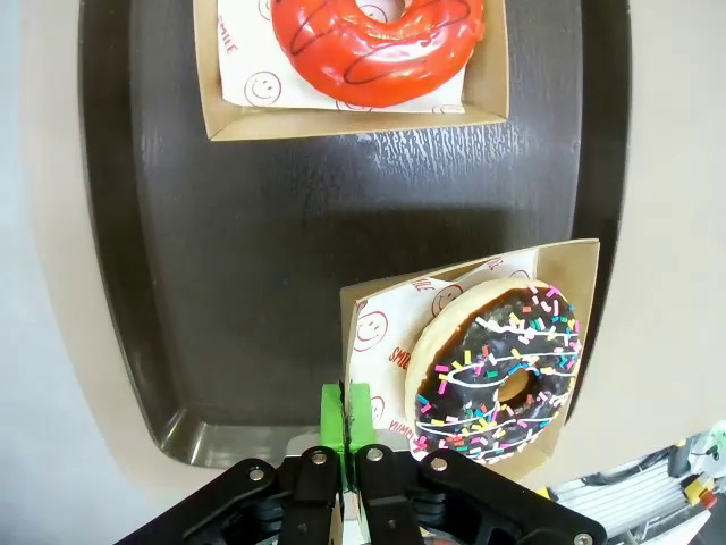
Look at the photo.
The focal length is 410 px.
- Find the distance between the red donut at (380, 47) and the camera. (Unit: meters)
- 0.147 meters
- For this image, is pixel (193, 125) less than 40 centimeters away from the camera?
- yes
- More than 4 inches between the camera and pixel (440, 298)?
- yes
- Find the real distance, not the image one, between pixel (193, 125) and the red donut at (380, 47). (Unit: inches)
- 4.2 inches
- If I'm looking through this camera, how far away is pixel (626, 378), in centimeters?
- 29.4 centimeters
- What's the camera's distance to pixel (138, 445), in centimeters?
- 27.0 centimeters
